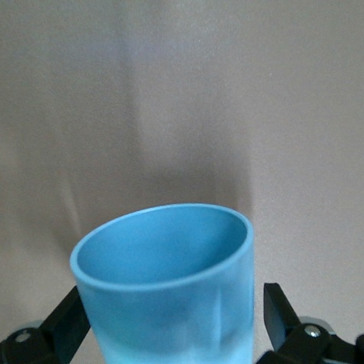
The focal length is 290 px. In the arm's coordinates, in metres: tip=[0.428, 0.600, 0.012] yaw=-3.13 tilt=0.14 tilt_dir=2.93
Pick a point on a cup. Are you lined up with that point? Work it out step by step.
Cup: pixel (165, 303)
Where the gripper would land: (178, 289)
Gap right in the picture ≈ -0.008 m
Gap up in the picture ≈ 0.026 m (measured in the arm's xy plane; from this camera angle, the point appears below the landing spot)
Picture right, in the arm's axes = (cos(yaw), sin(yaw)) = (cos(-3.13), sin(-3.13)) = (-1.000, -0.012)
Picture up, in the arm's axes = (-sin(yaw), cos(yaw)) = (0.012, -1.000)
Move = gap right × picture right + gap up × picture up = -0.008 × (-1.000, -0.012) + 0.026 × (0.012, -1.000) = (0.008, -0.026) m
New position = tip + move = (0.428, 0.600) + (0.008, -0.026) = (0.436, 0.574) m
Distance to move = √(0.008² + (-0.026)²) = 0.027 m
Lined up (within 0.02 m)? 0.027 ≥ 0.02, so no
